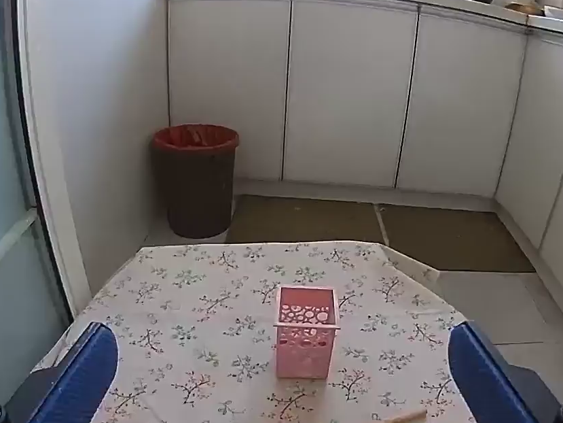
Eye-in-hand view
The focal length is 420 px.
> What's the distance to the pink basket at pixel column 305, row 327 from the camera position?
The pink basket at pixel column 305, row 327 sits 46.7 cm from the camera.
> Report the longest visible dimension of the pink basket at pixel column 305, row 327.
Measured end to end, the pink basket at pixel column 305, row 327 is approximately 12.1 cm.
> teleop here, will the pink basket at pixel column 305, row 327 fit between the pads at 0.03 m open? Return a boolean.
False
